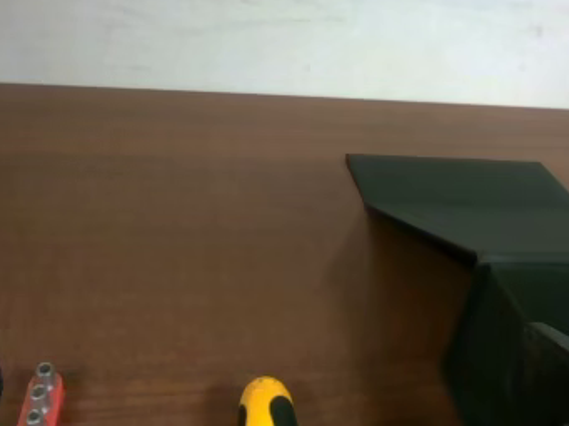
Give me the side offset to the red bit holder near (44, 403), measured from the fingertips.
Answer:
10.1 cm left.
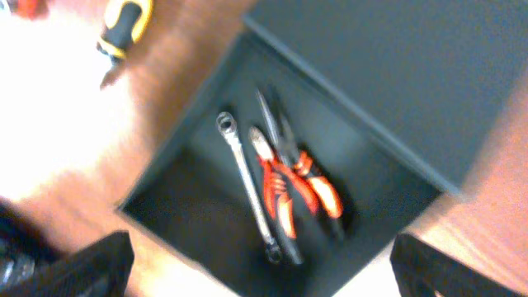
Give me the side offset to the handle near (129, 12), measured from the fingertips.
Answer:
11.8 cm left.
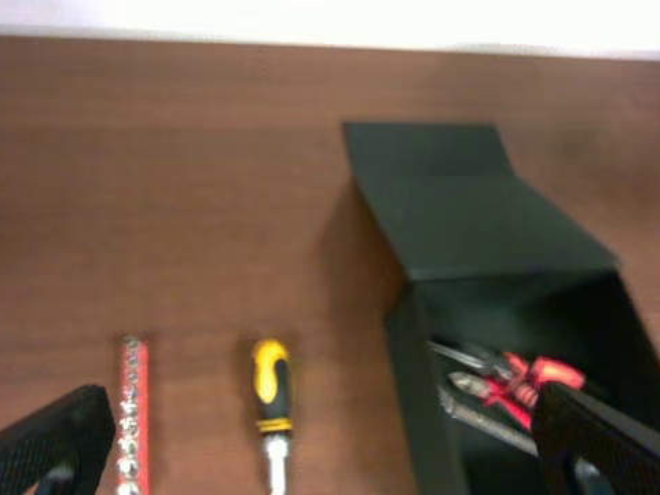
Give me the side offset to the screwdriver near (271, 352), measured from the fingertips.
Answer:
4.3 cm left.
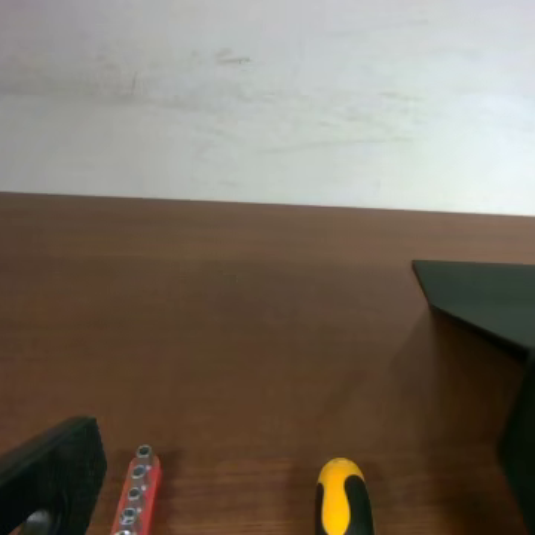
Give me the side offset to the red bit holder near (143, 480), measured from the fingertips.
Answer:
10.1 cm left.
